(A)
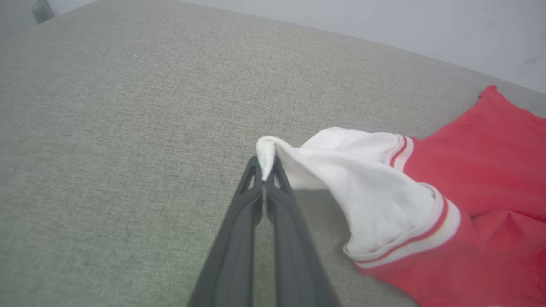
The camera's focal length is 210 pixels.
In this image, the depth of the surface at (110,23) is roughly twenty-seven centimetres.
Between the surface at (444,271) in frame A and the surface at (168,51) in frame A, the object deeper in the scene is the surface at (168,51) in frame A.
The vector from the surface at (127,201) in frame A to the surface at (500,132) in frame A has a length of thirty-eight centimetres.
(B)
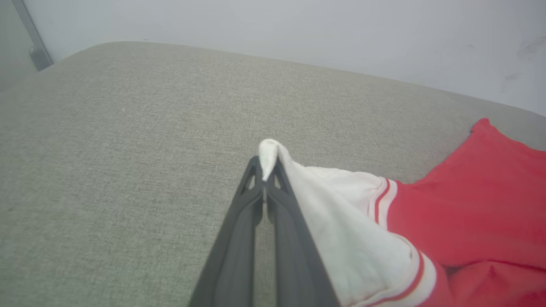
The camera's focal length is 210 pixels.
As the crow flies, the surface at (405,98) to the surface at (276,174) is thirty-five centimetres.
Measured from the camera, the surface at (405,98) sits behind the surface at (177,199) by eighteen centimetres.
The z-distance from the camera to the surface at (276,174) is nine centimetres.
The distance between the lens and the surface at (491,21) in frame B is fifty-one centimetres.
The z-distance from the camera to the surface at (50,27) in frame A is twenty-five centimetres.
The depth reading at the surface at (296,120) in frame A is nineteen centimetres.
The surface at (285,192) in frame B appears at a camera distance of eight centimetres.
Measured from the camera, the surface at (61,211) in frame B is fifteen centimetres away.
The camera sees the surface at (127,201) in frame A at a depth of thirteen centimetres.
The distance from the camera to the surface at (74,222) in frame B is fourteen centimetres.
